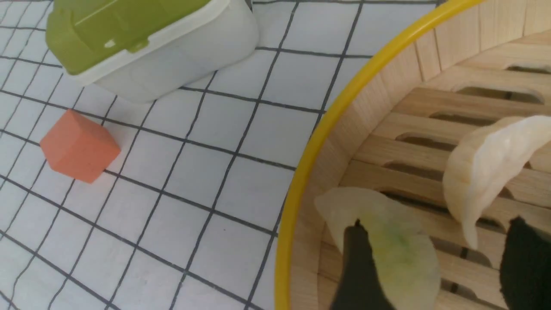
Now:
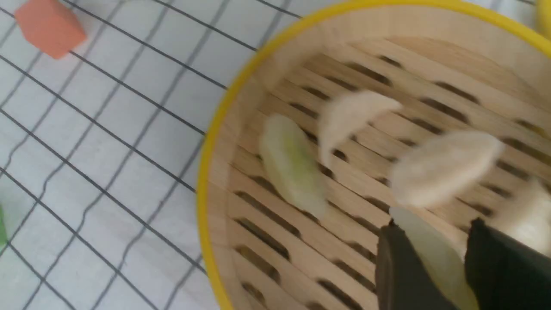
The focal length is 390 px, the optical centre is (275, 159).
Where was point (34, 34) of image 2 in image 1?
[64, 160]
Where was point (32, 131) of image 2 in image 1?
[71, 273]
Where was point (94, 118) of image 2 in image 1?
[137, 242]
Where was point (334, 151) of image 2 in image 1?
[478, 222]
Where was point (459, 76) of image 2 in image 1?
out of view
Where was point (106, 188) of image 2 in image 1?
out of view
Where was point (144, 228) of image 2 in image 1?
out of view
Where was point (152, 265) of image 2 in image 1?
out of view
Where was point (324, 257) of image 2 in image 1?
out of view
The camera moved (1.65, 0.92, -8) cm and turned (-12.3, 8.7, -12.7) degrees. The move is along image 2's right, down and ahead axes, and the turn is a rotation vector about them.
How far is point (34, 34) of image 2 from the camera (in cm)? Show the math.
In image 1: (64, 160)
Lens distortion: small
Without the rotation = (64, 160) rotated by (12.3, -8.7, 12.7) degrees = (-14, 10)
Disparity in x = -14 - 34 = -48 px
Pixels from centre = -14 - 275 = -289 px
Depth = (focal length * move right - pixels from centre * move ahead) / disparity = (390 * 1.65 - (-289) * (-8)) / (-48) = (643.5 - 2312) / (-48) = -1668.5 / (-48) = 34.8 cm
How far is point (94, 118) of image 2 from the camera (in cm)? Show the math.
In image 1: (137, 242)
Lens distortion: small
Without the rotation = (137, 242) rotated by (12.3, -8.7, 12.7) degrees = (62, 120)
Disparity in x = 62 - 94 = -32 px
Pixels from centre = 62 - 275 = -213 px
Depth = (focal length * move right - pixels from centre * move ahead) / disparity = (390 * 1.65 - (-213) * (-8)) / (-32) = (643.5 - 1704) / (-32) = -1060.5 / (-32) = 33.1 cm
